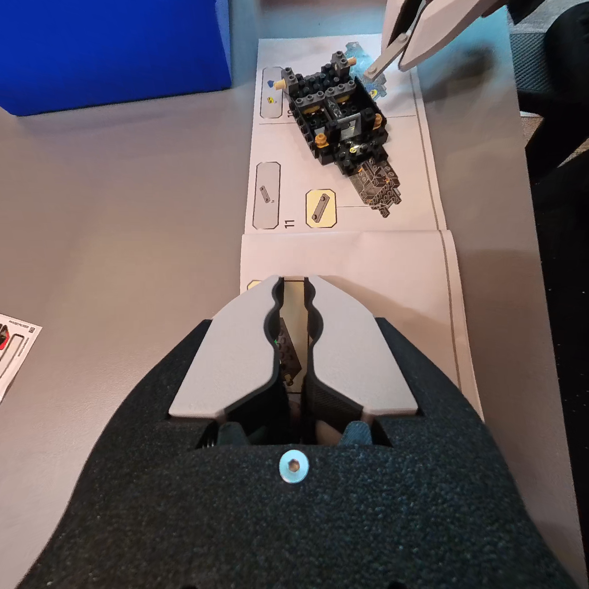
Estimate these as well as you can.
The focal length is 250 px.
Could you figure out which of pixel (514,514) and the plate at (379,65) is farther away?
The plate at (379,65).
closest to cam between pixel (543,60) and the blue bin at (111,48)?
The blue bin at (111,48).
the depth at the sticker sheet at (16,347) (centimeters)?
15.0 centimeters.
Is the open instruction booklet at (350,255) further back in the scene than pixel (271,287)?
Yes.
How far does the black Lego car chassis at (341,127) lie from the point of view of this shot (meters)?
0.163 meters.
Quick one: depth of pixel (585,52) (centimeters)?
21.9 centimeters.
